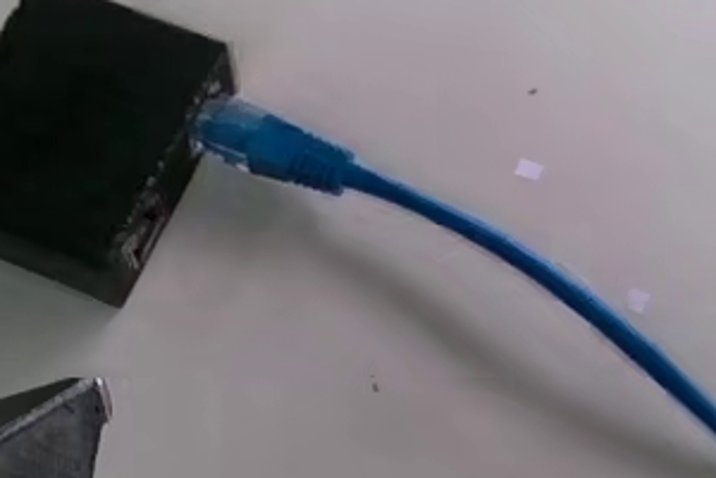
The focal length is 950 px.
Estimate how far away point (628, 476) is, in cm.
18.9
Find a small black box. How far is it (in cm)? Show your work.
Position in the image: (56, 166)
Edges: (9, 259), (129, 9)
Apparent size = √((129 − 9)² + (259 − 9)²) = 277 px
Real size ≈ 5.8 cm
Distance = focal length × real size ÷ apparent size = 950 × 5.8 ÷ 277 = 19.9 cm
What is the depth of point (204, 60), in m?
0.194
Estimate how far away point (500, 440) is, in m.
0.191
